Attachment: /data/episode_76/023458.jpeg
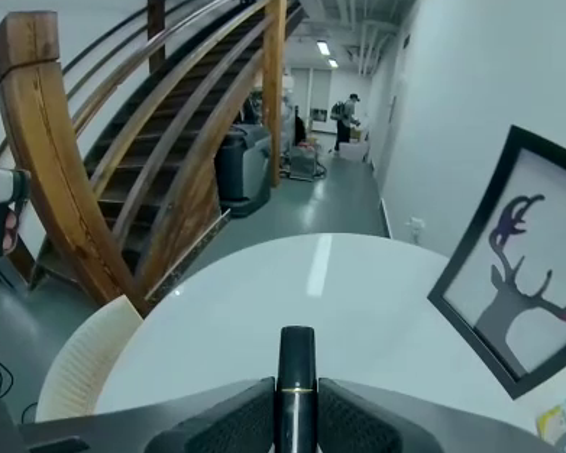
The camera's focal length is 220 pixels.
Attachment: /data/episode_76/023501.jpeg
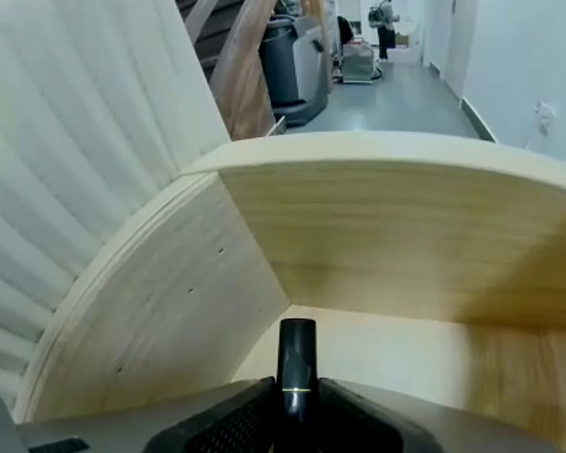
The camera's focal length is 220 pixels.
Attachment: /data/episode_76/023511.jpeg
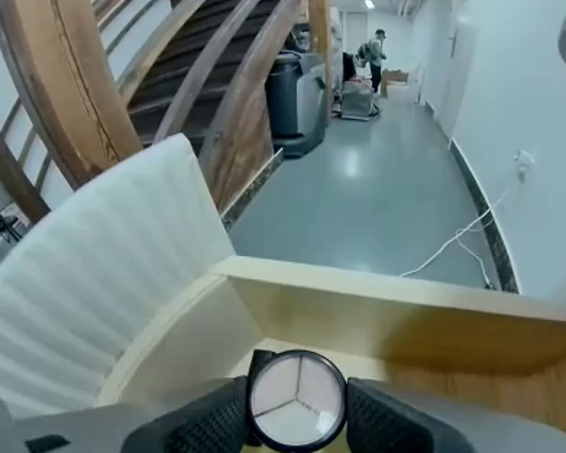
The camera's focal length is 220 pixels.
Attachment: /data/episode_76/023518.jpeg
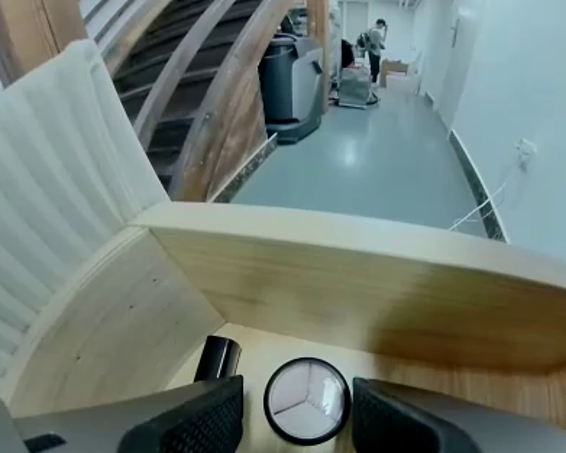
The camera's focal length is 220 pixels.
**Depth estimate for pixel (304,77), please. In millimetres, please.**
About 1411 mm from the camera.

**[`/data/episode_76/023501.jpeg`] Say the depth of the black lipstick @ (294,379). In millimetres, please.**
About 89 mm from the camera.

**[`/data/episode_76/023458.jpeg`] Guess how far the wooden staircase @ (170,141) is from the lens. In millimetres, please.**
989 mm or so.

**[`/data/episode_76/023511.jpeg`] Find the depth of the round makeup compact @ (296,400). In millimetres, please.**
Roughly 87 mm from the viewpoint.

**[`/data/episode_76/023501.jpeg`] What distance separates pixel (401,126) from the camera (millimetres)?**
It's roughly 1357 mm from the lens.

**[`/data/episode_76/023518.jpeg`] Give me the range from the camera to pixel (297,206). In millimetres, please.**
1100 mm, roughly.

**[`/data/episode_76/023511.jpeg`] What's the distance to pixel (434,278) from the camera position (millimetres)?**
The depth is 745 mm.

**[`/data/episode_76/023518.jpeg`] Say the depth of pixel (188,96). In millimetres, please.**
It's about 987 mm away.

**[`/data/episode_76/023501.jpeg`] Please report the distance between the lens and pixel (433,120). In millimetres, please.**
1378 mm, roughly.

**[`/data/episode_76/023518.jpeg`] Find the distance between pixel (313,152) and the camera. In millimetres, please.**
1500 mm or so.

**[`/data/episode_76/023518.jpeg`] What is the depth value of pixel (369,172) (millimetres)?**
The camera is 1276 mm from pixel (369,172).

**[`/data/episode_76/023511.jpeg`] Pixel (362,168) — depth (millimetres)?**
Its depth is about 1486 mm.

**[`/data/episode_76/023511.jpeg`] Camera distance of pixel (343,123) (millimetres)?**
I'd estimate 2261 mm.

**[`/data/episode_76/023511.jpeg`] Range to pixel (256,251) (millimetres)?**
The camera is 1015 mm from pixel (256,251).

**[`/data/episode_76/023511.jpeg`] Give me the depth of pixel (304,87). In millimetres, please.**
It's 1419 mm away.

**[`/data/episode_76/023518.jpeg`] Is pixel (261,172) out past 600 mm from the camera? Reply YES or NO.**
YES

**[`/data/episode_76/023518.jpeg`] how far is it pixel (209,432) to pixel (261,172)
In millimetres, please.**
About 1373 mm apart.

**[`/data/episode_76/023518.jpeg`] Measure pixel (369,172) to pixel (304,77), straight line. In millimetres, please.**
Close to 804 mm.

